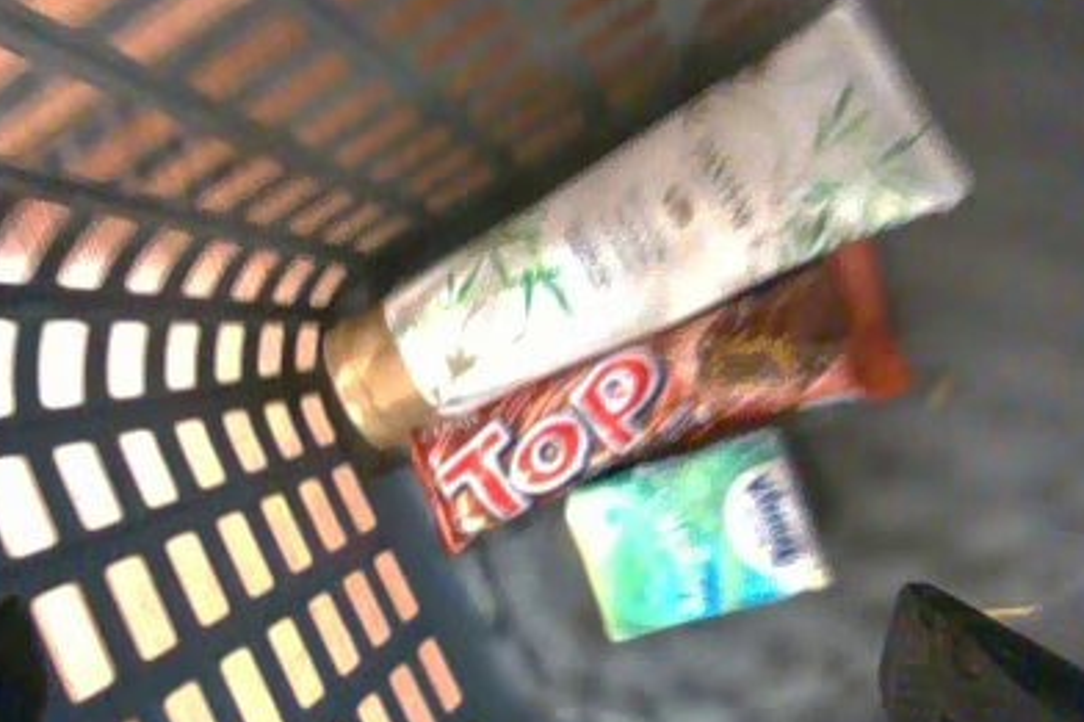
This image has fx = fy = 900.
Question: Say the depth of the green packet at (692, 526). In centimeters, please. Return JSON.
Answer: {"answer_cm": 29.1}

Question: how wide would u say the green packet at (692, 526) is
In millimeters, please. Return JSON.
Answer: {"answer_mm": 51}

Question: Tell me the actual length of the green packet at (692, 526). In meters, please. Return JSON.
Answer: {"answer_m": 0.073}

